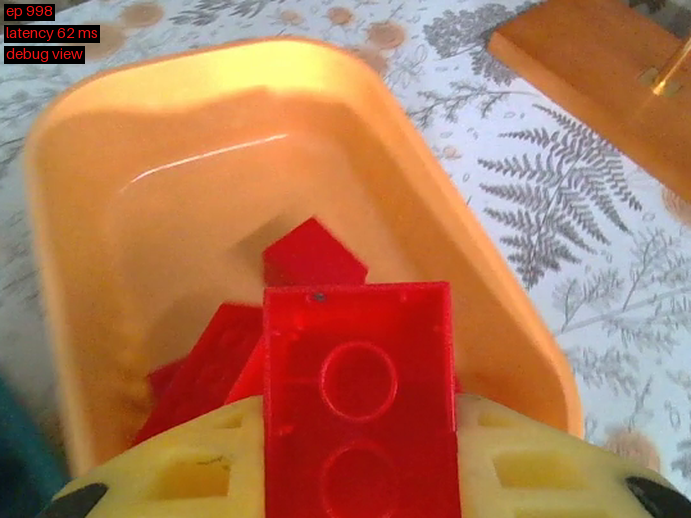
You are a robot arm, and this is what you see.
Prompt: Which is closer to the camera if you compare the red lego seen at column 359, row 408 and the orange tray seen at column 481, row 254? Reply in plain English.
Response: It's the red lego.

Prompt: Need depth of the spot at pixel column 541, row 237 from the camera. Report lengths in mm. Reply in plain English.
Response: Its depth is about 288 millimetres.

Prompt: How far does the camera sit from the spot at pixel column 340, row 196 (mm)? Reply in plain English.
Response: It's about 285 millimetres away.

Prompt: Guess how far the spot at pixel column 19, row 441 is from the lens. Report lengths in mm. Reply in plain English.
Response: It's 154 millimetres away.

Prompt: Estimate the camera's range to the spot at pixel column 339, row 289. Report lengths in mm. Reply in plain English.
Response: It's about 82 millimetres away.

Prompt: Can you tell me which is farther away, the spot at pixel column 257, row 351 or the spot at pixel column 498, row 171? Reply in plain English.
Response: The spot at pixel column 498, row 171, I'd say.

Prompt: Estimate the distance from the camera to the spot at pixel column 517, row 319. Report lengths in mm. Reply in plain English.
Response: Its depth is about 192 millimetres.

